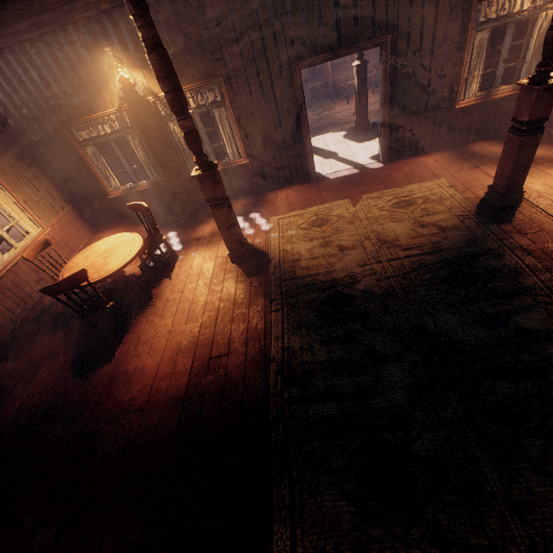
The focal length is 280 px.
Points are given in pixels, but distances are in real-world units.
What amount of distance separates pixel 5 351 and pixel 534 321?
7.63m

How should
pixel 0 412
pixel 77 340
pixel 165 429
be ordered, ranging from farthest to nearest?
1. pixel 77 340
2. pixel 0 412
3. pixel 165 429

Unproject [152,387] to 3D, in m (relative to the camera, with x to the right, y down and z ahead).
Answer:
(-1.57, 1.41, 3.50)

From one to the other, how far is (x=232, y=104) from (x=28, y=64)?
3.78 metres

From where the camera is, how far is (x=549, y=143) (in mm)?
5375

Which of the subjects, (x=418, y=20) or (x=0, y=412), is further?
(x=418, y=20)

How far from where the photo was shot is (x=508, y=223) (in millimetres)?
4094

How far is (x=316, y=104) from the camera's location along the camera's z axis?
15469 millimetres

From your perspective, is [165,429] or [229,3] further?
[229,3]

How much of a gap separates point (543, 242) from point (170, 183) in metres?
7.03

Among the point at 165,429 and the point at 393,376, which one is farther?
the point at 165,429

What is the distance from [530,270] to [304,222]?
339cm

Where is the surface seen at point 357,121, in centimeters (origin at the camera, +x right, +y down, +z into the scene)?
(243, -466, 830)

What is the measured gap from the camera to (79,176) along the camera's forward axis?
656 centimetres

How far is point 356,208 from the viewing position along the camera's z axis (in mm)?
5289

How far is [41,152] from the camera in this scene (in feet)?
20.3

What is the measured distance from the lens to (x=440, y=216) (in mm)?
4523

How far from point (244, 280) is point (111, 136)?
451cm

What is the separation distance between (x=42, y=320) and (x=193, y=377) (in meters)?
3.74

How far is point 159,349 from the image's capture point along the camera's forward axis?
12.9 feet

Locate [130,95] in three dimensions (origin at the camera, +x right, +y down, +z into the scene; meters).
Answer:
(-2.89, -3.60, 5.49)

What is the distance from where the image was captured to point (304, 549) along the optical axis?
2.09 m

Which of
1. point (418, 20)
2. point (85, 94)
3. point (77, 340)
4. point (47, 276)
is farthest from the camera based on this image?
point (47, 276)
